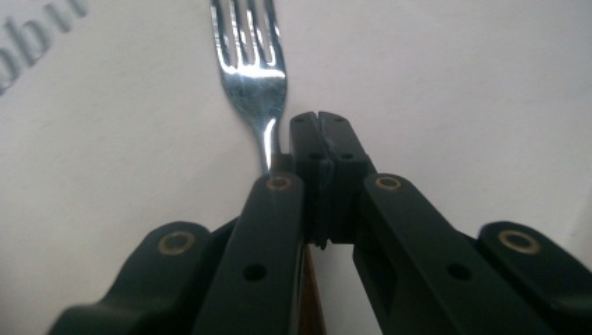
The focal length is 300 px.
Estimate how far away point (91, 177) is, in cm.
10.2
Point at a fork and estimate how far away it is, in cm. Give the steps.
Position in the image: (253, 71)
Edges: (224, 87), (285, 76)
Span in the image = sqrt((285 - 224)**2 + (87 - 76)**2) = 62 px
Physical span ~ 2.4 cm
Depth = focal length * physical span / span in the image = 300 * 2.4 / 62 = 11.6 cm
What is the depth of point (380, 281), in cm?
7.4
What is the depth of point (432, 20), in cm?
12.9
